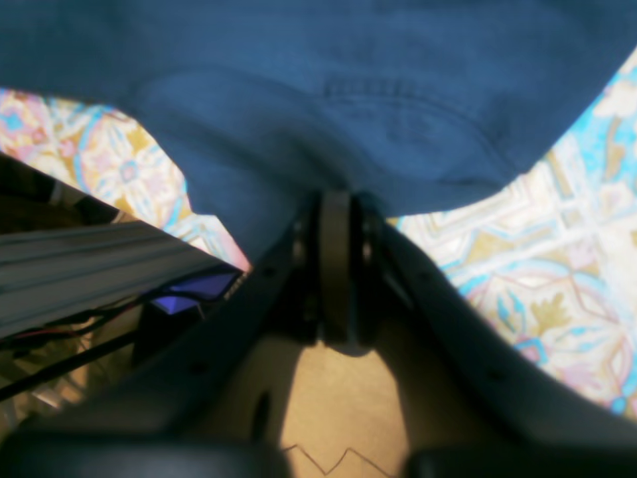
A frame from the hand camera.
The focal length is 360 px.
i need the depth for the spot at pixel (523, 267)
Use a full sentence. Answer: The z-distance from the camera to the spot at pixel (523, 267) is 16.1 cm.
Is the spot at pixel (590, 204) nearer to the point the photo was taken from than the spot at pixel (43, 159)? Return a boolean. Answer: True
Measure how much further back the spot at pixel (268, 161) is relative to the spot at pixel (539, 85). Use a full sentence. Answer: The depth gap between the spot at pixel (539, 85) and the farther spot at pixel (268, 161) is 3.8 cm.
Find the depth of the spot at pixel (217, 277). Use a full sentence. Answer: The spot at pixel (217, 277) lies at roughly 52.3 cm from the camera.
Need depth of the spot at pixel (241, 149) from the camera. Use a full sentence. Answer: The image puts the spot at pixel (241, 149) at a depth of 17.5 cm.
